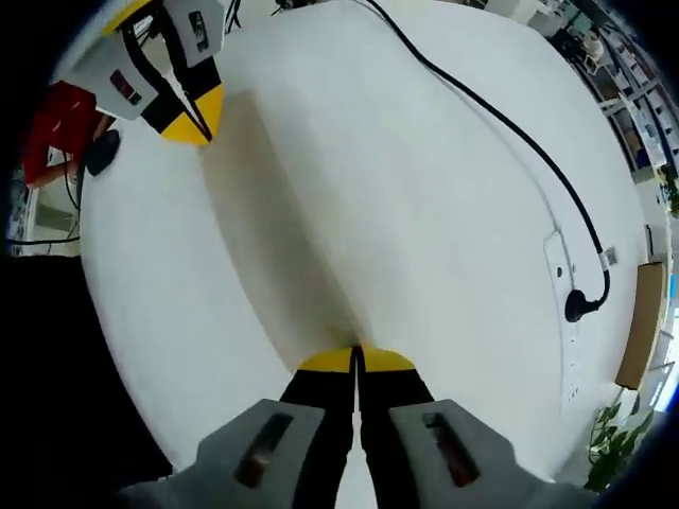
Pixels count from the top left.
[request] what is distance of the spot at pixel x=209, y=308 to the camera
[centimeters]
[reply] 14.5 cm
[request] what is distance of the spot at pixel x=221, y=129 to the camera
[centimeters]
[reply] 15.9 cm
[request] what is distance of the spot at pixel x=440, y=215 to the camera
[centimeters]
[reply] 15.6 cm
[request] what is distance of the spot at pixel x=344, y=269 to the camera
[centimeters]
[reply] 15.1 cm
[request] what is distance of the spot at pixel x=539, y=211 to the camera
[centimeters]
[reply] 16.0 cm
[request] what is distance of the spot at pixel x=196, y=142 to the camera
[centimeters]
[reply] 11.5 cm
